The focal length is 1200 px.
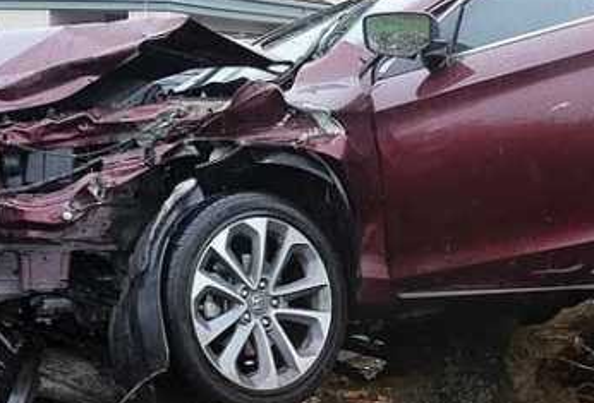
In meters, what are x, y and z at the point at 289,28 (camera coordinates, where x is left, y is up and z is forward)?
(0.03, 0.84, 5.89)

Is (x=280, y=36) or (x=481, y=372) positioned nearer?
(x=481, y=372)

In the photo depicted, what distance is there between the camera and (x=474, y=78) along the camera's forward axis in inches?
176

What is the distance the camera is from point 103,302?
4.06m

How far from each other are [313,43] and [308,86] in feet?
2.20

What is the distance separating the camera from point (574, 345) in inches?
194

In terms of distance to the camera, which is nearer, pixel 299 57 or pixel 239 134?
pixel 239 134

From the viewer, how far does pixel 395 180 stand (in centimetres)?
442

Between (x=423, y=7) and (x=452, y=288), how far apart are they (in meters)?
1.29

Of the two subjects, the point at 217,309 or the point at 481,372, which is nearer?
the point at 217,309

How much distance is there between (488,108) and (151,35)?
49.7 inches

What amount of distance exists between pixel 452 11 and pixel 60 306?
6.13 feet

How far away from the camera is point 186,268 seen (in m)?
3.85

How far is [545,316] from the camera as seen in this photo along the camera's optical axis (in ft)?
16.7

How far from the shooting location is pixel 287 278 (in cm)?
421

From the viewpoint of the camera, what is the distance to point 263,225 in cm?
406

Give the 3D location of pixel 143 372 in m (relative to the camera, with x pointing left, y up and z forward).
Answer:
(0.48, -0.54, 3.76)

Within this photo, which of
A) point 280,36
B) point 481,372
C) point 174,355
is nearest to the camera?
point 174,355

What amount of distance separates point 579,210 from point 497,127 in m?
0.43

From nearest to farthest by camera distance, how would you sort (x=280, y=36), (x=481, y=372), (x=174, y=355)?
1. (x=174, y=355)
2. (x=481, y=372)
3. (x=280, y=36)

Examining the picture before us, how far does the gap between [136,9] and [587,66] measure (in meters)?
20.7

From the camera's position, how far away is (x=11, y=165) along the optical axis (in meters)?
4.21

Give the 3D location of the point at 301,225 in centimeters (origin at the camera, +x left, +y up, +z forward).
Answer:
(-2, -8, 417)
